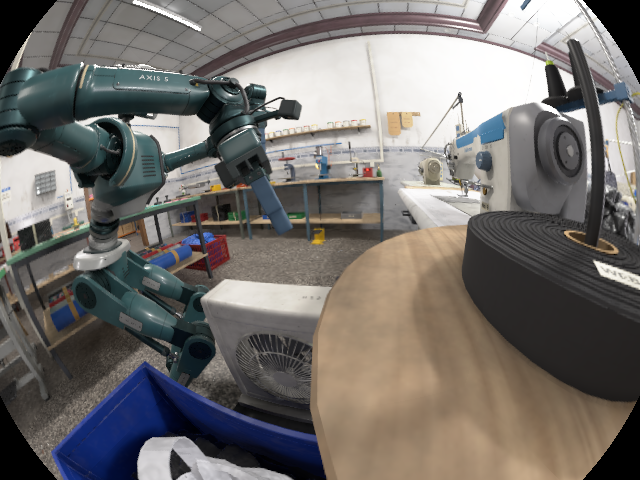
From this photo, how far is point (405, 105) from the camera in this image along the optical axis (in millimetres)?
2521

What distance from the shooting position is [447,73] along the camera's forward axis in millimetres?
2125

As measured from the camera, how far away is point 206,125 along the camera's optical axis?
3.535 m

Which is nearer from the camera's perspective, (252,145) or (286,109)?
(252,145)

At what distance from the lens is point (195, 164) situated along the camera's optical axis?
3885mm

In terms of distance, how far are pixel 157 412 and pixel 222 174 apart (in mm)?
600

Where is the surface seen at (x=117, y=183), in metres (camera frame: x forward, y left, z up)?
(0.313, 0.449, 0.125)

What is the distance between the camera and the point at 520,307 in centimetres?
4.4

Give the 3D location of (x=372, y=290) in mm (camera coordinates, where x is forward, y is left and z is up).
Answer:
(95, -24, -23)

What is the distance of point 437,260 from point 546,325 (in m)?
0.087

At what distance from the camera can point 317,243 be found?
271.8 centimetres

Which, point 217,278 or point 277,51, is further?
point 277,51

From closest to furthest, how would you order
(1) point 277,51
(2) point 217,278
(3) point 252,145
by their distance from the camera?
(3) point 252,145, (2) point 217,278, (1) point 277,51

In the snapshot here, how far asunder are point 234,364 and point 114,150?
2.042ft

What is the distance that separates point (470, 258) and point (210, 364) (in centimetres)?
121.7

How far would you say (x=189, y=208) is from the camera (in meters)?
4.272

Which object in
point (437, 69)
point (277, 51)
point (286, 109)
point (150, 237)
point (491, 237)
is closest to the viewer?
point (491, 237)

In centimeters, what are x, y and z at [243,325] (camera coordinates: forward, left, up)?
(43.7, 17.3, -19.3)

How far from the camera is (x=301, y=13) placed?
1817 millimetres

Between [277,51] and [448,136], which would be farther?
[277,51]

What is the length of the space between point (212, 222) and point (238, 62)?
311.2cm

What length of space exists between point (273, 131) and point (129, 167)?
3.345m

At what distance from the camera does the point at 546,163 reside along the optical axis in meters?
0.152
